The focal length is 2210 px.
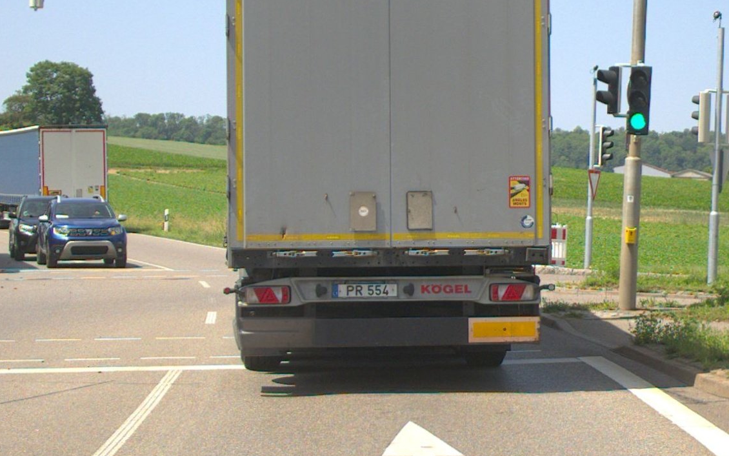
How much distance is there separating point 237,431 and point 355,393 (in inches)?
104

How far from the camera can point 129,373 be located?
63.9 feet

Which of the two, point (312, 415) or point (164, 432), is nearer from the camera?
point (164, 432)

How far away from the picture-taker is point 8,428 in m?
14.9

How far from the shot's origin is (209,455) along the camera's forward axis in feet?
44.0

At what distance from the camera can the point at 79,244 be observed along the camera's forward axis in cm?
5035

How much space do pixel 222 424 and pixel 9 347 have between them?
858 centimetres

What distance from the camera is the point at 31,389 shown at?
18011mm

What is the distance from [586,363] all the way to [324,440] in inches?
252

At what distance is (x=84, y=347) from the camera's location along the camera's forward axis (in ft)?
75.7

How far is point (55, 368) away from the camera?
20.2 meters

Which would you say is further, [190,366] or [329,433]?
[190,366]

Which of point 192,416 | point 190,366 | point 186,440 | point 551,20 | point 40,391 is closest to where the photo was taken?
point 186,440

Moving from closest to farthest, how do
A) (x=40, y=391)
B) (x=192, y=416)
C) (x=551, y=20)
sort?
(x=192, y=416), (x=551, y=20), (x=40, y=391)

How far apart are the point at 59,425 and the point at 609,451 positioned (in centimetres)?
384

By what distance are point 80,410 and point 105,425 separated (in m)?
1.19

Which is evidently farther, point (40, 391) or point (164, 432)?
point (40, 391)

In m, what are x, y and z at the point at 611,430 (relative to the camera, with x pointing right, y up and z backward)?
(1.68, -1.36, -14.96)

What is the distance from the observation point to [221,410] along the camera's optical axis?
1612cm

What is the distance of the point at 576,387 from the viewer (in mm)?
17794

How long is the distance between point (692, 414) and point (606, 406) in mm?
815

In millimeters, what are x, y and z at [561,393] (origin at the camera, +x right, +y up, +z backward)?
(1555, -1293, -17401)

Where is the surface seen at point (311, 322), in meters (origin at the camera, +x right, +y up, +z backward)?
(-0.42, -0.74, -17.37)
